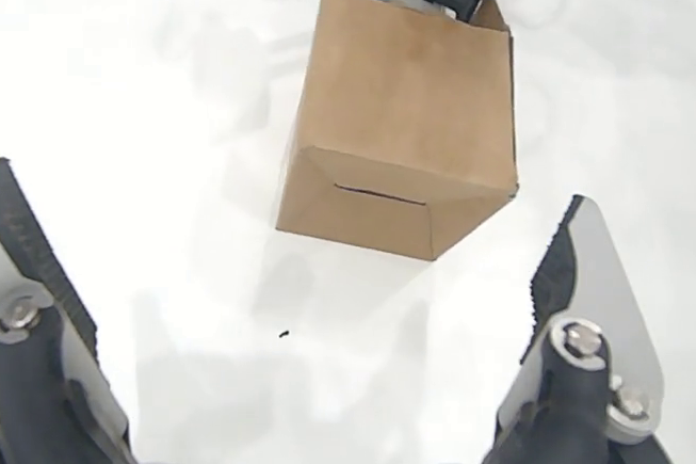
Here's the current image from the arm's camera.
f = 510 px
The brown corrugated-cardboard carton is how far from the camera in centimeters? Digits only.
18.7
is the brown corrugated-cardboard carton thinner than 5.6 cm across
No.
